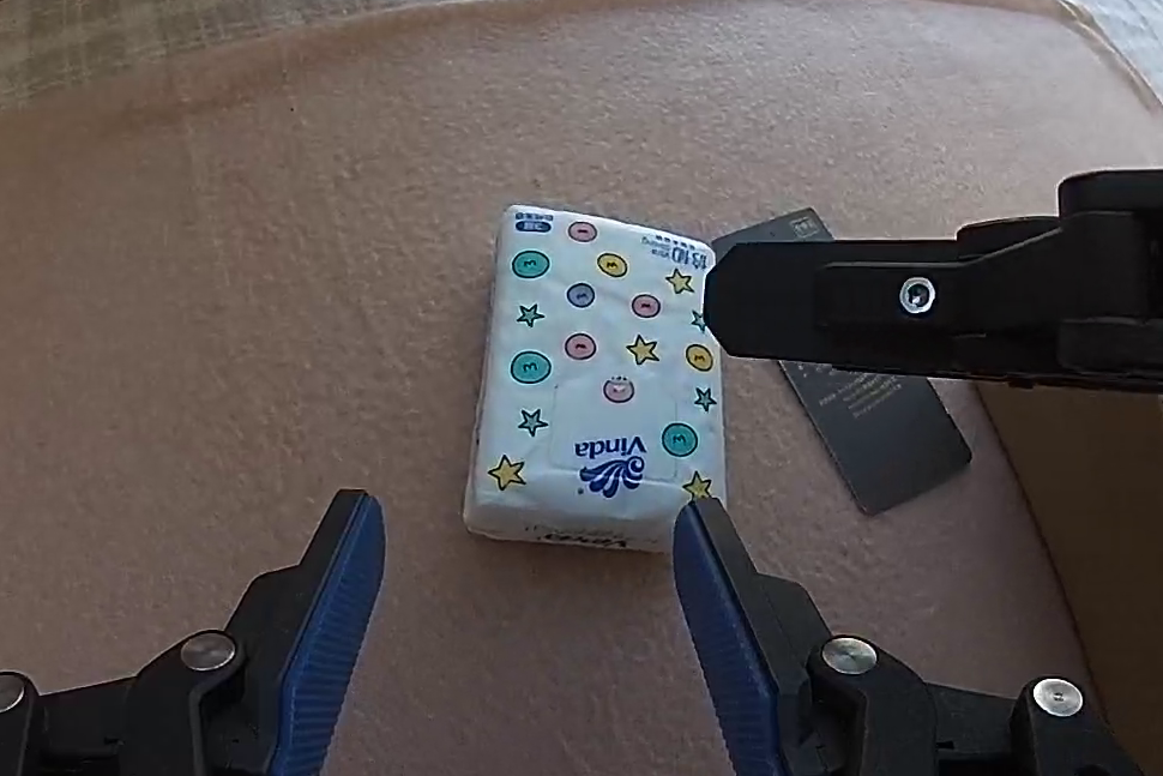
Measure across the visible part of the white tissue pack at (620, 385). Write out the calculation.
Actual size ≈ 5.4 cm
Endpoints: (482, 368), (722, 398)
Size in the image = √((722 - 482)² + (398 - 368)²) = 242 px
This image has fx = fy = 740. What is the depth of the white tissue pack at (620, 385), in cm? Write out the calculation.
Depth = focal length × actual size / size in the image = 740 × 5.4 / 242 = 16.5 cm
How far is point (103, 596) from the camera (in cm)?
13.5
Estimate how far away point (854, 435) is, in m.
0.20
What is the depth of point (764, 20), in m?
0.28
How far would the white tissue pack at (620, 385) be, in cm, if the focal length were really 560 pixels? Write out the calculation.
Depth = focal length × actual size / size in the image = 560 × 5.4 / 242 = 12.5 cm
